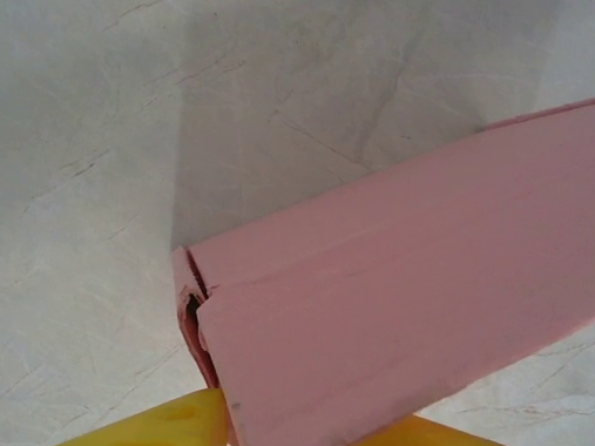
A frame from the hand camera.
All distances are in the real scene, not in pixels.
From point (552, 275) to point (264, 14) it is 6.1 inches.
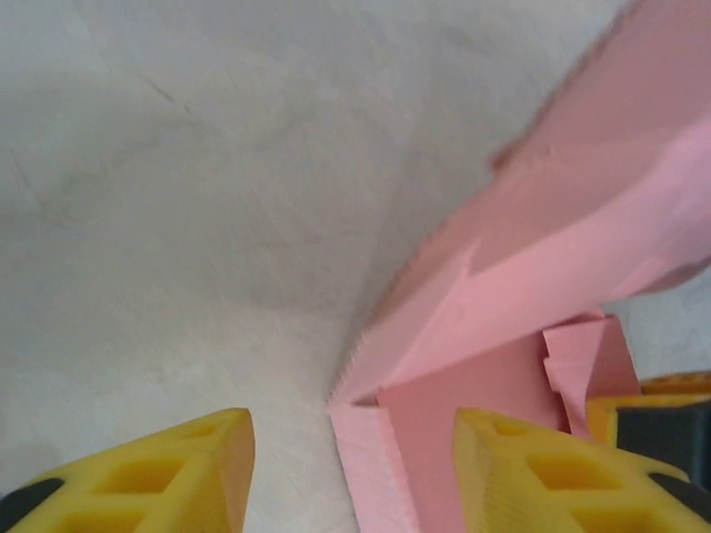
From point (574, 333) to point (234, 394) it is 7.2 inches.
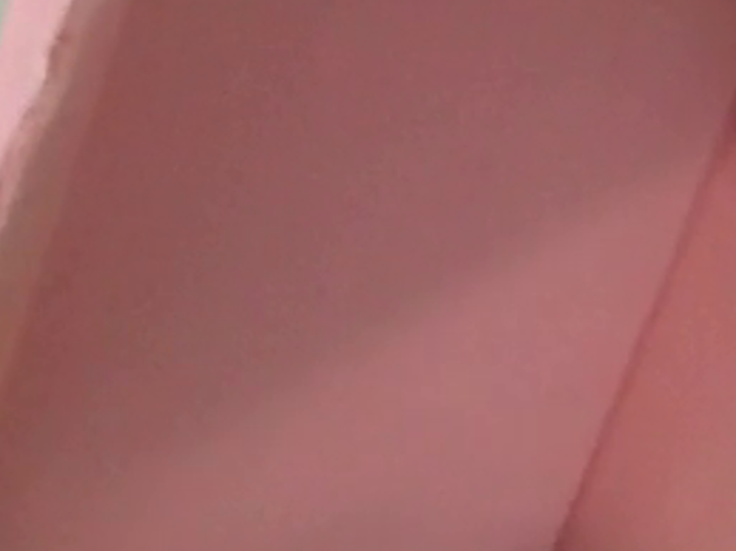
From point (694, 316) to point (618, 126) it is 1.3 inches.
